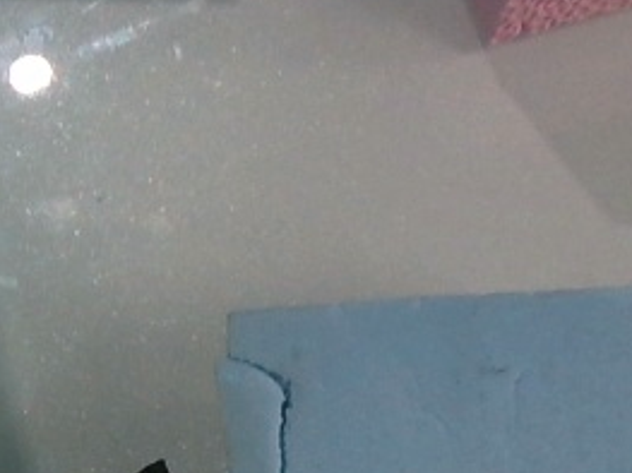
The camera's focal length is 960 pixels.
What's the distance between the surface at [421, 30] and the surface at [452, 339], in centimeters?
9.8 centimeters
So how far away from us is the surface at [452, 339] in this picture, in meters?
0.102 meters
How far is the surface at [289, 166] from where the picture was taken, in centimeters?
17.6 centimeters
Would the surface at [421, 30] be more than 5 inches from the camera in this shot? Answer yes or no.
Yes
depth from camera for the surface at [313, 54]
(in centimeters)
18.4 centimeters
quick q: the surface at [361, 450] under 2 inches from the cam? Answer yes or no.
No
